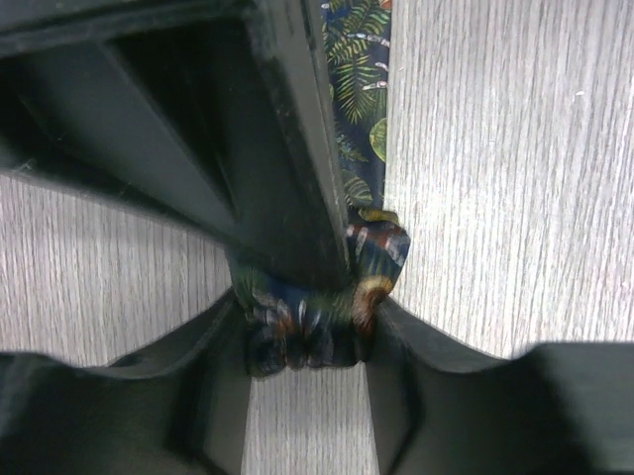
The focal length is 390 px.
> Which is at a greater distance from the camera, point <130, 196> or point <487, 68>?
Point <487, 68>.
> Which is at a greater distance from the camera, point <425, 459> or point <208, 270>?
Point <208, 270>.
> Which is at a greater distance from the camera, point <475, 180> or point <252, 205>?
Point <475, 180>.
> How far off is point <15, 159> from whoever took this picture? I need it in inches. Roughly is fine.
Approximately 3 in.
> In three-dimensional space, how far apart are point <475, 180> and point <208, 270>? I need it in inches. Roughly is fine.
Approximately 4 in.
